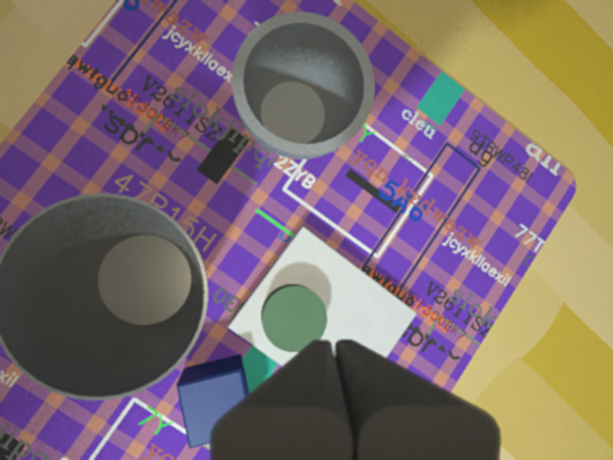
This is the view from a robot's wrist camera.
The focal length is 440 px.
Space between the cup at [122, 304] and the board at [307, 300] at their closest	2 cm
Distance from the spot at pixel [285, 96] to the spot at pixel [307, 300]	11 cm
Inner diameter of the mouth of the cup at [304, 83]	5 cm
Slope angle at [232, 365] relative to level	89°
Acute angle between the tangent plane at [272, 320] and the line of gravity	90°
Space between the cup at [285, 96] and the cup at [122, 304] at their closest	5 cm
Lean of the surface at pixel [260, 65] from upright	11°
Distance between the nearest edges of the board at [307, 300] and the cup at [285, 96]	3 cm
